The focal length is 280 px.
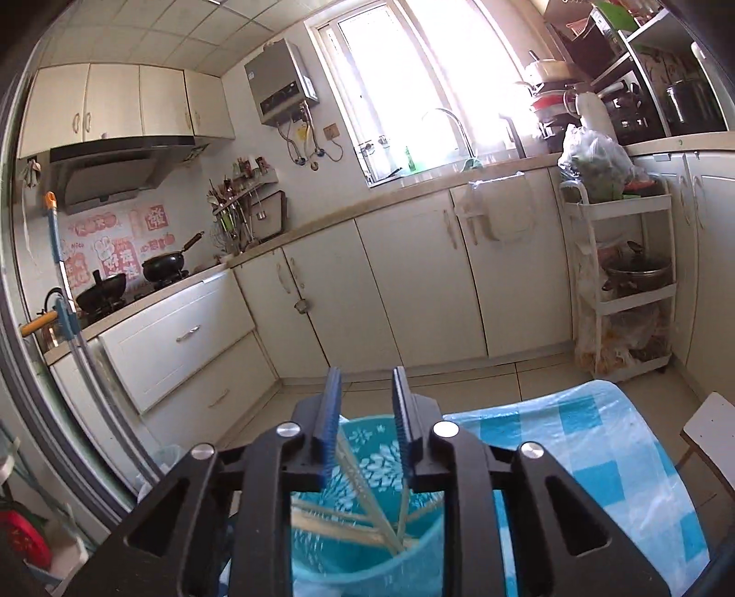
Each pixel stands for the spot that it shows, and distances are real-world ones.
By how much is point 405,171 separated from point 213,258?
4.652 ft

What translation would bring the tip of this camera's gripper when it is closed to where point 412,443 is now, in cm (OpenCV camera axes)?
(1.2, 0.4, -5.3)

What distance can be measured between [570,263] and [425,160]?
3.136 feet

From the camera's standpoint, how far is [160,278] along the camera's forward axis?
1.190 m

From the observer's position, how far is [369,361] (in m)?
1.271

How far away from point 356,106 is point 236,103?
3.032ft

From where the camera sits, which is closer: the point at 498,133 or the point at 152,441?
the point at 152,441

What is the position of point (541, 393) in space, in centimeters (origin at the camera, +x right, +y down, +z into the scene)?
(62.1, 30.8, 83.9)

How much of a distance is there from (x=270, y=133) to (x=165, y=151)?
701 millimetres

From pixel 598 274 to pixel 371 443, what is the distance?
749 millimetres

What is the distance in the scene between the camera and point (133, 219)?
123.8cm

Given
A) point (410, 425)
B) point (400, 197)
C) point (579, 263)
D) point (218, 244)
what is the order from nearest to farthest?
point (410, 425) → point (579, 263) → point (400, 197) → point (218, 244)

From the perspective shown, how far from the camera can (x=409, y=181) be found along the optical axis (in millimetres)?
1430

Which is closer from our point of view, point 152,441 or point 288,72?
point 152,441

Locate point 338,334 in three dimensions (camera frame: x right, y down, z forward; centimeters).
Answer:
(-13.1, 11.9, 126.6)

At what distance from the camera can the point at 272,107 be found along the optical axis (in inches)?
50.51

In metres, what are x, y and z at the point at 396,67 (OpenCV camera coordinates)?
(0.170, -1.401, 1.200)

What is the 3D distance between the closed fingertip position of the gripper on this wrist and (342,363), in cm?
122.8

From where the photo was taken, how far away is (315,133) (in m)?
1.440

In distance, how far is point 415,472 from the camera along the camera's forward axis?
2.64 inches

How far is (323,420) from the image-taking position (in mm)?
86

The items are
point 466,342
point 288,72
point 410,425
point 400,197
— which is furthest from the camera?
point 288,72

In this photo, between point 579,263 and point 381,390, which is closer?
point 579,263

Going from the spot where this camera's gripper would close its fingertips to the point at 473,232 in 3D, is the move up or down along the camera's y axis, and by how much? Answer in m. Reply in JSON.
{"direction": "up", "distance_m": 0.294}

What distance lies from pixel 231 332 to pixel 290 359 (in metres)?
0.346

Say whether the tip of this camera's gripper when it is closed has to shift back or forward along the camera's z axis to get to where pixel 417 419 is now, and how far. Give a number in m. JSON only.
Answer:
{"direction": "back", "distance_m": 0.043}

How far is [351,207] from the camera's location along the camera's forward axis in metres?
1.026
